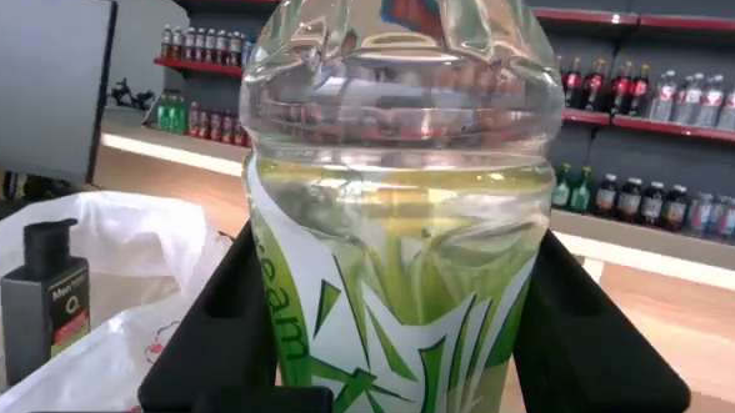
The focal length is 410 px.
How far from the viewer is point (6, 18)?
645 millimetres

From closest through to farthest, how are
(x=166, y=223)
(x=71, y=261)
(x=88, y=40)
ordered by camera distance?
(x=71, y=261) < (x=166, y=223) < (x=88, y=40)

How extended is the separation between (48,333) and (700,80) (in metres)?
2.032

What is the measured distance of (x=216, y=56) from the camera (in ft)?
6.685

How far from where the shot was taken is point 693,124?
5.124 feet

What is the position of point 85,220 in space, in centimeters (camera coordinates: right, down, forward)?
(-33.9, 1.7, 48.4)

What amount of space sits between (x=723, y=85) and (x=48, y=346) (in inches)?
82.49

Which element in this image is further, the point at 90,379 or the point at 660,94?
the point at 660,94

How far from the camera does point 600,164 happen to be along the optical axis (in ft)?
5.798

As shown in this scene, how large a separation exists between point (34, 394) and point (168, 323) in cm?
9.0

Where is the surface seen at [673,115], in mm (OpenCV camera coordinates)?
(1161, -348, 1581)

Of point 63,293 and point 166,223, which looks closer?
point 63,293

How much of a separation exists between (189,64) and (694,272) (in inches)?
85.33

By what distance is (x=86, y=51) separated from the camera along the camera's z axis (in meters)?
0.648

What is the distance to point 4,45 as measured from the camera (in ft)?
2.156

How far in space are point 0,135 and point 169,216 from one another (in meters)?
0.434

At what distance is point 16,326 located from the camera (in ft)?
1.074

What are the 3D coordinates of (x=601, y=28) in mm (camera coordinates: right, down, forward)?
(912, -697, 1619)

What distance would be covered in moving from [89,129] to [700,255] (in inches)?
33.25

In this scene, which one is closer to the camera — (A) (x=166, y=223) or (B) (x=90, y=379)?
(B) (x=90, y=379)

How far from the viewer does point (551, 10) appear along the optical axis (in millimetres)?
1646

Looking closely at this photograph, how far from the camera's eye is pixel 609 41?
167.0cm

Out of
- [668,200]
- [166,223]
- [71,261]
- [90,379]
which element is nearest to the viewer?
[90,379]
